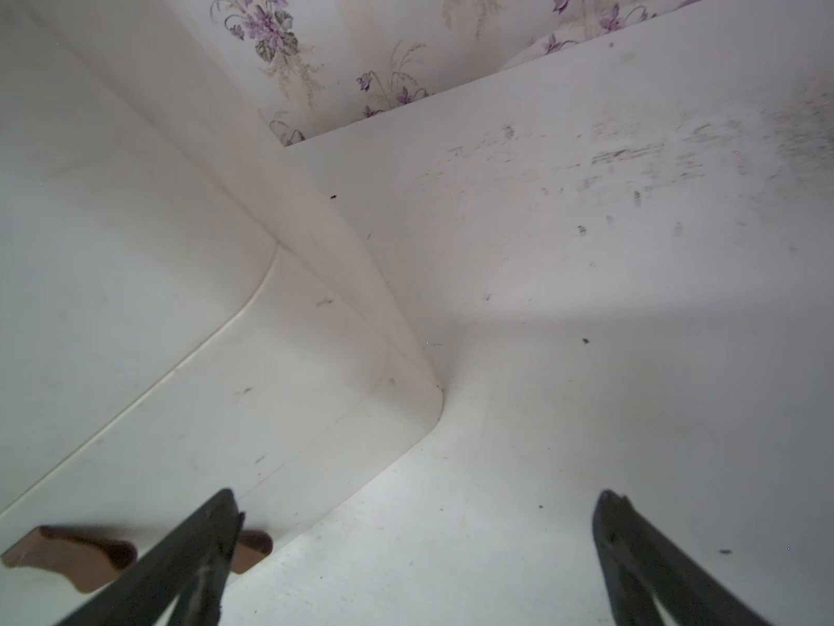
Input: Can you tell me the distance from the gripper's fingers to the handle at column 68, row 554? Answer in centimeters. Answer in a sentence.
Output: Right now, the handle at column 68, row 554 is 14.0 cm from the gripper tips.
